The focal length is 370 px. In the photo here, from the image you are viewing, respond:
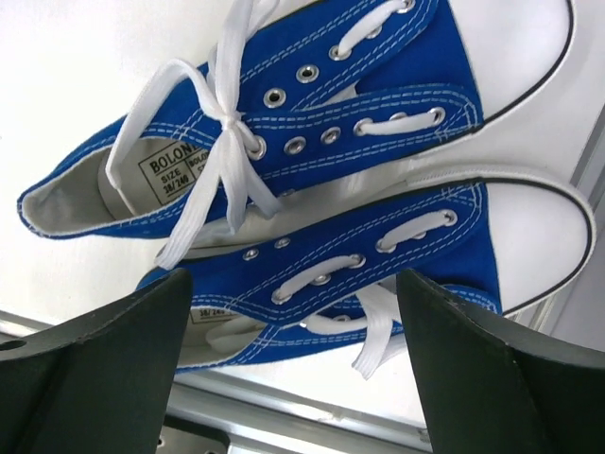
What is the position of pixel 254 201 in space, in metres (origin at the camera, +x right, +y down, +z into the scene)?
(-0.021, -0.013, 0.167)

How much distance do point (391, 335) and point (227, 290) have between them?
0.082m

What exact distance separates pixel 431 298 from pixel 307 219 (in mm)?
118

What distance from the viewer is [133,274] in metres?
0.238

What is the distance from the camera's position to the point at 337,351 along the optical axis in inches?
9.71

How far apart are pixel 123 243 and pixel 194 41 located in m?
0.129

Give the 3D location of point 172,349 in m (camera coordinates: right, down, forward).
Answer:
(-0.045, 0.041, 0.127)

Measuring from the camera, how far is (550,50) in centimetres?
15.7

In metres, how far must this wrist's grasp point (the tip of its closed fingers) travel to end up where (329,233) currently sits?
0.039

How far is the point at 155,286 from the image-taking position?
12.1cm

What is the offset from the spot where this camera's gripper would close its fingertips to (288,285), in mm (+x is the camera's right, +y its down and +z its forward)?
(-2, 3, 7)

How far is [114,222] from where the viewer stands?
0.158 metres

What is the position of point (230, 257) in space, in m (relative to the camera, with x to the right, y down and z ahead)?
(-0.037, 0.014, 0.189)

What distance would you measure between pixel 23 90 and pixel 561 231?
0.987 ft

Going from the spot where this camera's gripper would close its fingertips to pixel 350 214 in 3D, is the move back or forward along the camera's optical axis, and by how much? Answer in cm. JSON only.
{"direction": "forward", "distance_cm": 3.9}

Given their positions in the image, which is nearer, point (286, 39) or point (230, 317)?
point (286, 39)

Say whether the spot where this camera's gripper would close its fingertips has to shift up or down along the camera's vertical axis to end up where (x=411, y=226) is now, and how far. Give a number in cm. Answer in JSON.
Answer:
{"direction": "up", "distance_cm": 2.2}

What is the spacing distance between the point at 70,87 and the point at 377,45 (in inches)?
6.94

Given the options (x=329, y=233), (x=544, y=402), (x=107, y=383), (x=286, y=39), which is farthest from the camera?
(x=329, y=233)

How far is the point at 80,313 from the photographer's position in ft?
0.814

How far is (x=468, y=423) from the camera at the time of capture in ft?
0.290

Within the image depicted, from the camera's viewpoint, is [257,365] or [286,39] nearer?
[286,39]

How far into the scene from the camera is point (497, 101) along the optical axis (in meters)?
0.165

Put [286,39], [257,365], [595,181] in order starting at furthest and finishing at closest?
[257,365] → [595,181] → [286,39]

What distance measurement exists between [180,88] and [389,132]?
9.1 cm

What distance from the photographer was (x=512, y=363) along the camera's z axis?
7.1 centimetres
